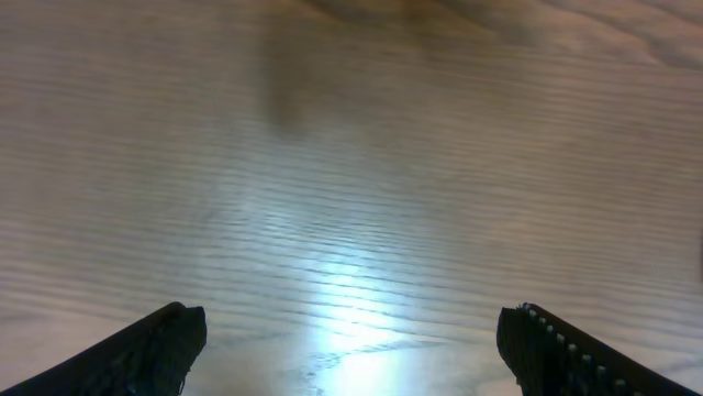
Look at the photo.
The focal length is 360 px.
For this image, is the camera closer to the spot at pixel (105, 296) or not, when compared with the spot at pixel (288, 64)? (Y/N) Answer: N
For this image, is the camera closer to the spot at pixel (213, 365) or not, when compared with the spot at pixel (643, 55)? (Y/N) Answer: N
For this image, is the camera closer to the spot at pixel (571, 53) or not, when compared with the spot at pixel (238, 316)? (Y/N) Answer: Y
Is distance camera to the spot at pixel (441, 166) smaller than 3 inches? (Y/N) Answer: N
